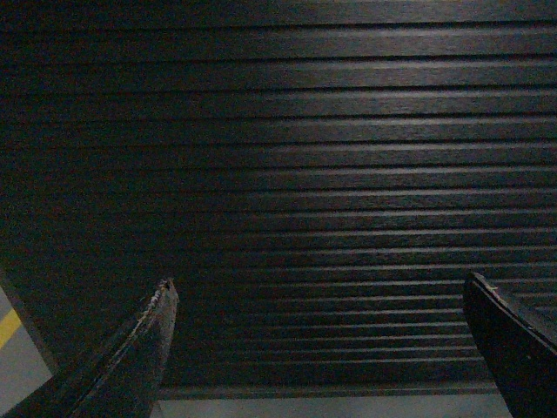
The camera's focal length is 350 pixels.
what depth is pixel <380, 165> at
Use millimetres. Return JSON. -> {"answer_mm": 316}
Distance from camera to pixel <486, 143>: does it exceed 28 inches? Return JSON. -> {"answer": false}
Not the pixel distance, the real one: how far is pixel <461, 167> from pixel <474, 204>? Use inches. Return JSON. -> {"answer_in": 1.7}
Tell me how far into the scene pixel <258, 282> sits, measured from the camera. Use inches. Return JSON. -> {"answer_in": 15.0}
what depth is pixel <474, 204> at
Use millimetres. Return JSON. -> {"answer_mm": 334}
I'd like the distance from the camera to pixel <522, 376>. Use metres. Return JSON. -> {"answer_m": 0.077}
